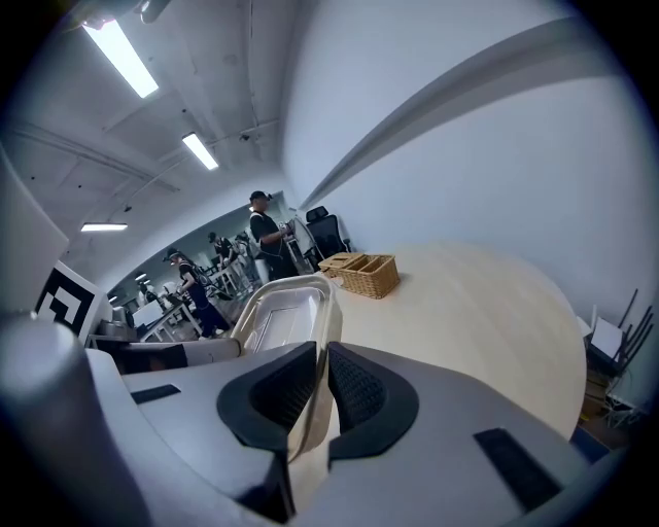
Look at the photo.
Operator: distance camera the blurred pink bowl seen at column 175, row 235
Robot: The camera can't see the blurred pink bowl from here.
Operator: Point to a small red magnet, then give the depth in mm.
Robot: This photo doesn't show any small red magnet.
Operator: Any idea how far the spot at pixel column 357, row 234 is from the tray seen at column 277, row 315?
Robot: The actual distance between the spot at pixel column 357, row 234 and the tray seen at column 277, row 315 is close to 1953 millimetres.
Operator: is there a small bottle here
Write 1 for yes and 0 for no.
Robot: 0
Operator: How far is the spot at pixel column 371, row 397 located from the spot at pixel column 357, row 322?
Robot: distance from the spot at pixel column 371, row 397 to the spot at pixel column 357, row 322 is roughly 344 millimetres
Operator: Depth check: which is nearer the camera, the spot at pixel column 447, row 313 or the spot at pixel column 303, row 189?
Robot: Comparing the spot at pixel column 447, row 313 with the spot at pixel column 303, row 189, the nearer to the camera is the spot at pixel column 447, row 313.
